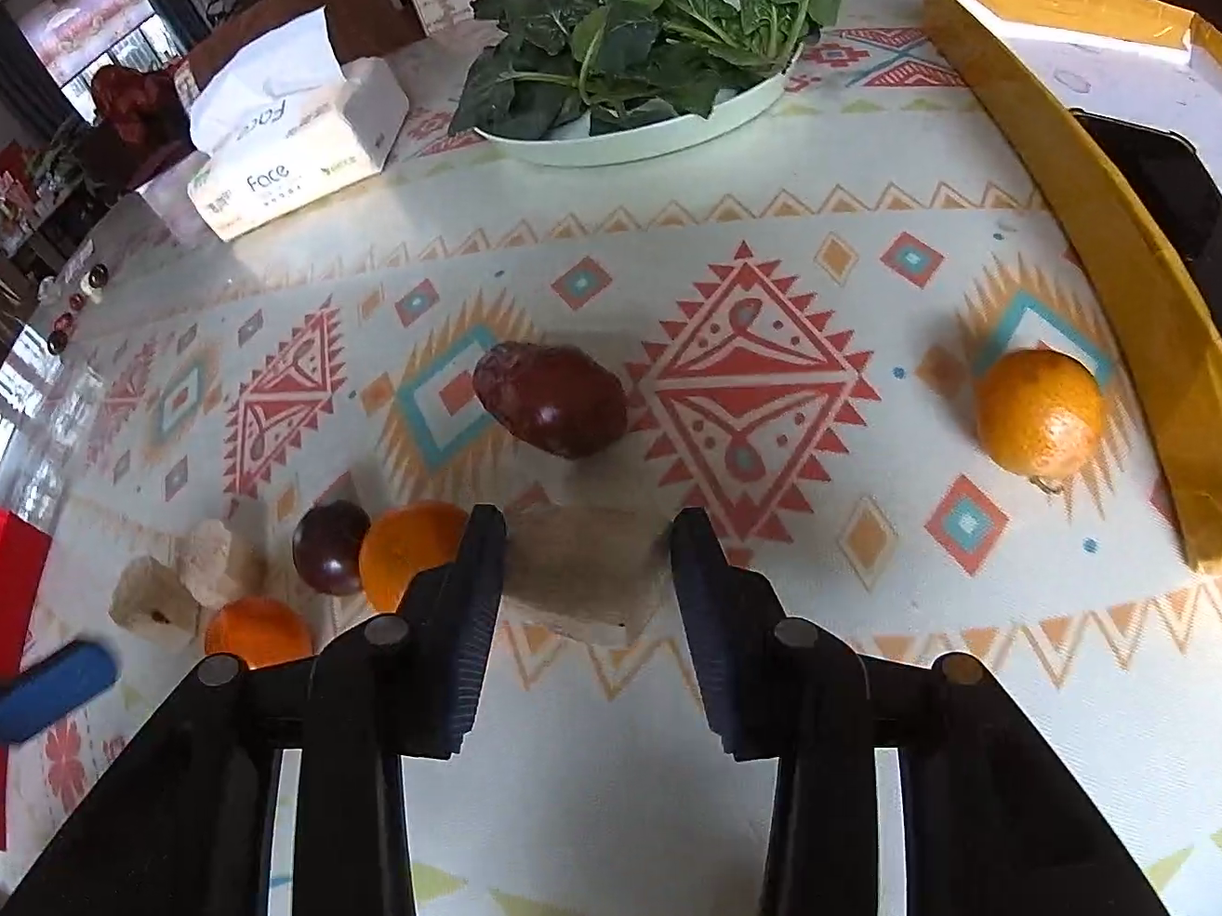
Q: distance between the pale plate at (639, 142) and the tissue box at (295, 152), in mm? It comes to 208 millimeters.
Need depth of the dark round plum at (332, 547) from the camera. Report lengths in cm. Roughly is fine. Somewhere near 14 centimeters.
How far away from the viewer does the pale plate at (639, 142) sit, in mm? The depth is 219 millimeters.
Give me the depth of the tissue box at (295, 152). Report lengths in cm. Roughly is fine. Roughly 29 centimeters.
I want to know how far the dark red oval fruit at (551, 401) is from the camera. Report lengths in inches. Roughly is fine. Roughly 5 inches from the viewpoint.
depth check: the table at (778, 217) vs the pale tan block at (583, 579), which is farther It's the table.
